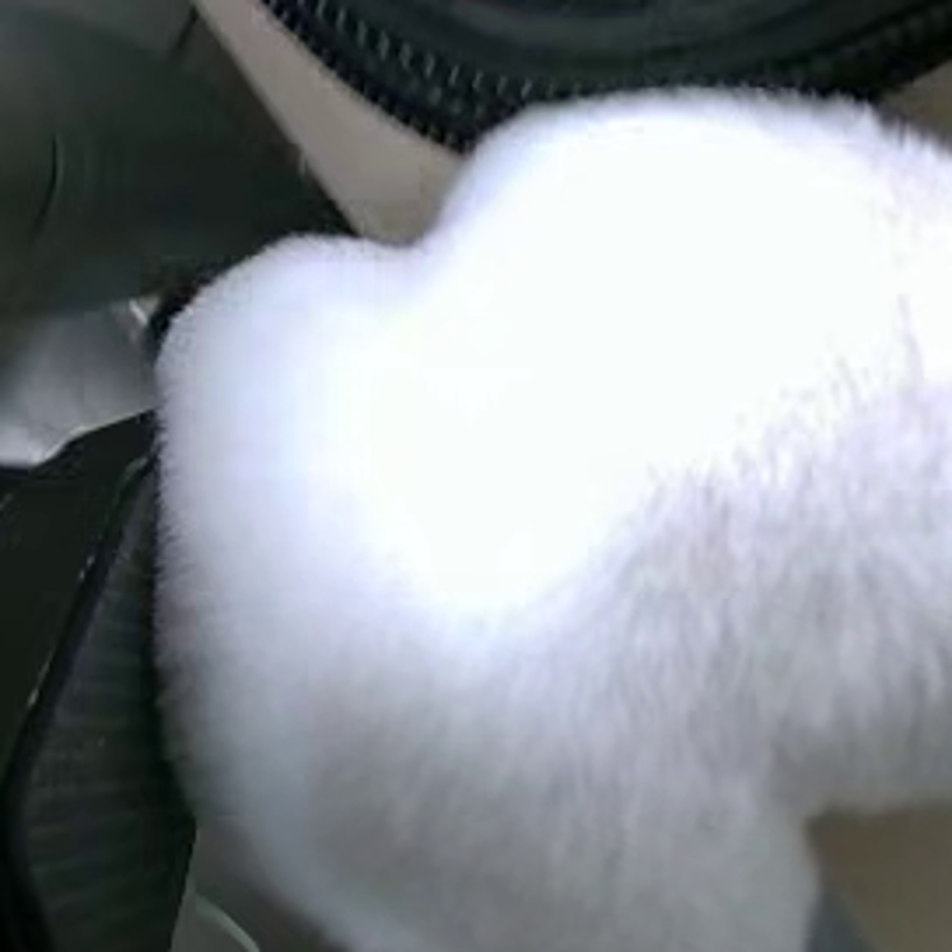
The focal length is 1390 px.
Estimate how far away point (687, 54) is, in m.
0.099
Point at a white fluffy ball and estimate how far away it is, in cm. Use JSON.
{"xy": [642, 561], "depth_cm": 7.1}
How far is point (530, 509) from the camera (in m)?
0.072
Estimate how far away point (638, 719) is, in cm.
7.1
